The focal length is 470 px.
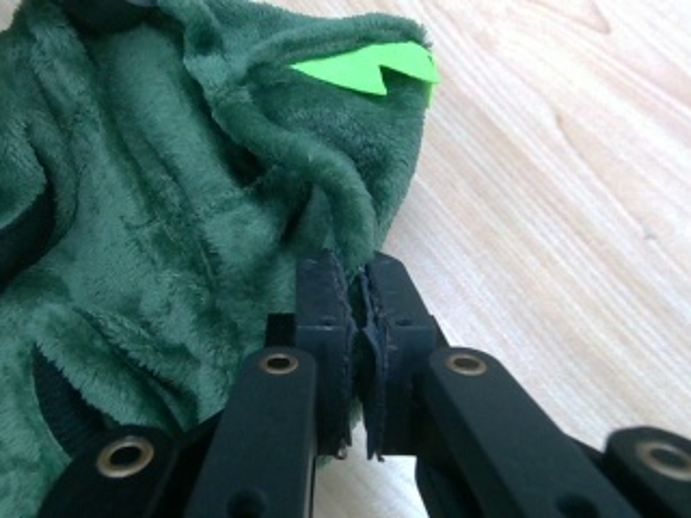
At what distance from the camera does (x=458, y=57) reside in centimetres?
20.3

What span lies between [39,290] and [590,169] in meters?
0.195

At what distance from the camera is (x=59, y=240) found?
0.130 meters

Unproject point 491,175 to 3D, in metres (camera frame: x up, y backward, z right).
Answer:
(0.032, -0.184, 0.055)

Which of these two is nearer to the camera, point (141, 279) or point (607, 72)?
point (141, 279)

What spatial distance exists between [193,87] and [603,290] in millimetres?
150

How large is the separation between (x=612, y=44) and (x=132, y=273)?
0.213m

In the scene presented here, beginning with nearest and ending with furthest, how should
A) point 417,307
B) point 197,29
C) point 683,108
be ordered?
point 417,307 → point 197,29 → point 683,108

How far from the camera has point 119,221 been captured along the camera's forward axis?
0.114m

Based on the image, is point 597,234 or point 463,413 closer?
point 463,413

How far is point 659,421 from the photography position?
0.158m

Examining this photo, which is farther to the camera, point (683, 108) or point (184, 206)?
point (683, 108)

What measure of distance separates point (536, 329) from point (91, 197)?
146mm

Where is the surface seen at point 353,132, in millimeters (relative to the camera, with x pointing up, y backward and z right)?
(26, -99, 1)

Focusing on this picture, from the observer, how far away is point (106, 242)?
0.118 metres

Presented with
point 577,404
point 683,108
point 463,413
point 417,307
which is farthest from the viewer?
point 683,108

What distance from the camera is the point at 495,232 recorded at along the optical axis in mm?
177

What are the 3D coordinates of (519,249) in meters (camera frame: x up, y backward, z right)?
(0.004, -0.175, 0.062)

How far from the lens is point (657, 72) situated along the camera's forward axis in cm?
20.4

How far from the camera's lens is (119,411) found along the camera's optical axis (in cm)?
10.3

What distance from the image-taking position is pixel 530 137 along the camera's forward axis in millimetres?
191

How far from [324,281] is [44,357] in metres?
0.075

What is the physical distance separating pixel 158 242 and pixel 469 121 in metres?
0.135
